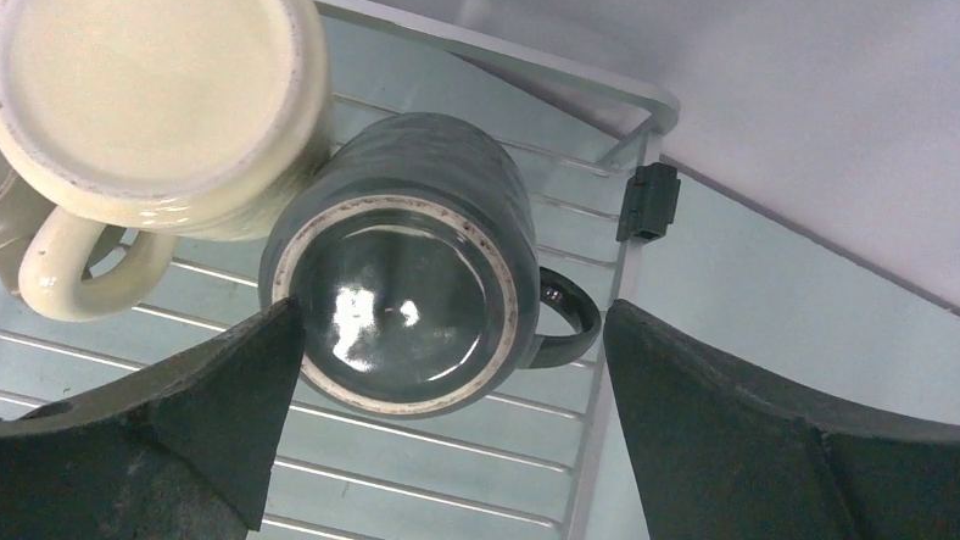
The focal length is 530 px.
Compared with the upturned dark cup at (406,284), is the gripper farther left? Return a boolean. False
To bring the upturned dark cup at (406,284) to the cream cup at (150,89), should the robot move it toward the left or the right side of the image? left
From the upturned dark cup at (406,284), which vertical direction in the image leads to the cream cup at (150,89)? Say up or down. up
